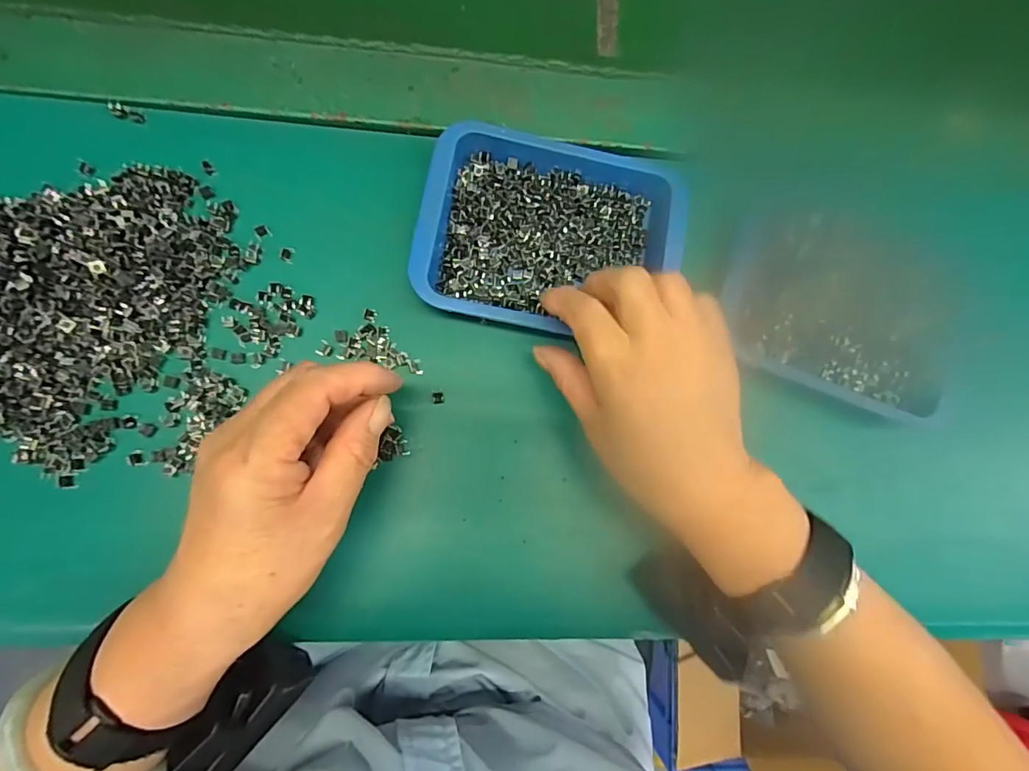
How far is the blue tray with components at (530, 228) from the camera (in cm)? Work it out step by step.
Edges: (419, 207), (678, 267)
True size ≈ 16.2 cm
Apparent size = √((678 - 419)² + (267 - 207)²) = 266 px
Focal length ≈ 510 px
Distance from the camera = focal length · true size / apparent size = 510 · 16.2 / 266 = 31.1 cm
